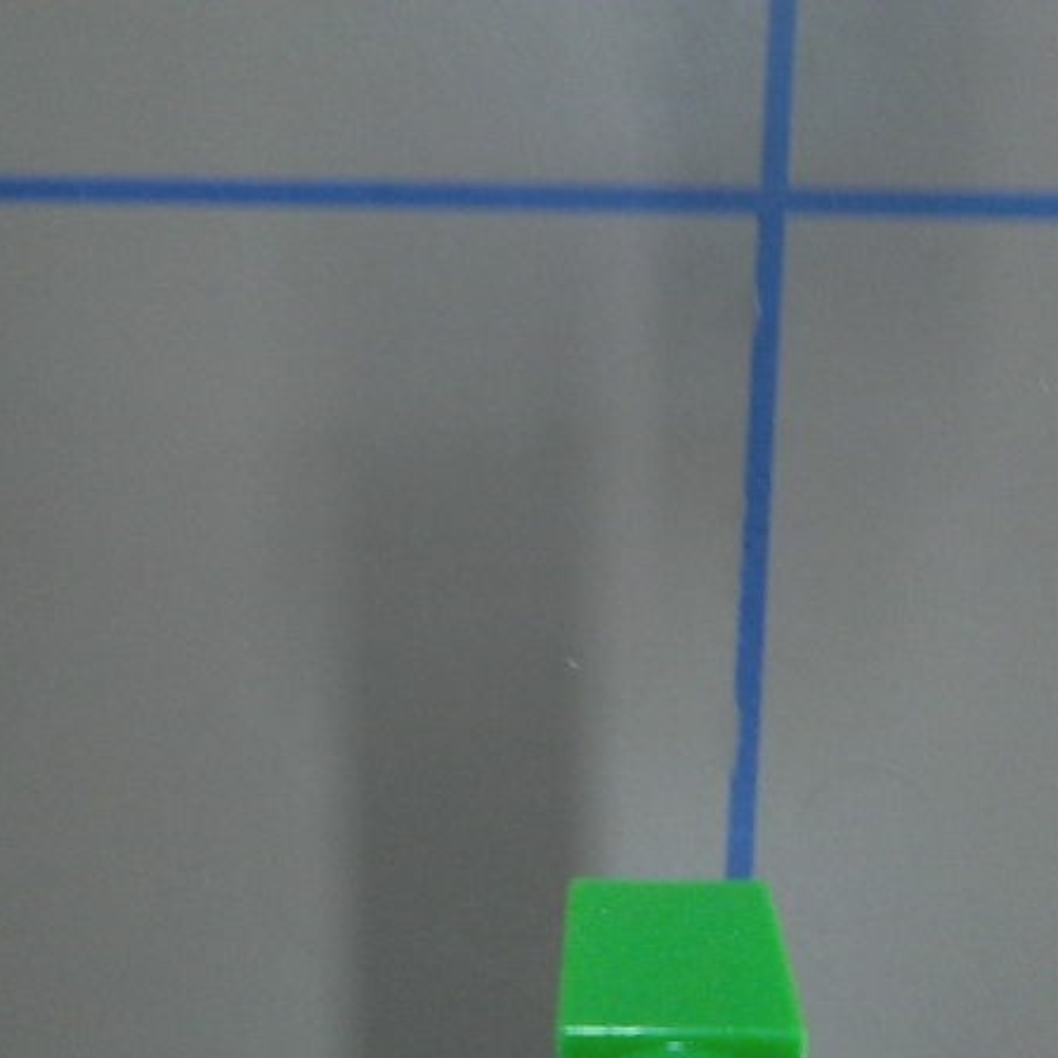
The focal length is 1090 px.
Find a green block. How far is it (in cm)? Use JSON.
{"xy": [681, 1026], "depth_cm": 14.2}
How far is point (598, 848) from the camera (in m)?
0.407
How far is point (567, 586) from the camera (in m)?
0.408
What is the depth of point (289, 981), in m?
0.420
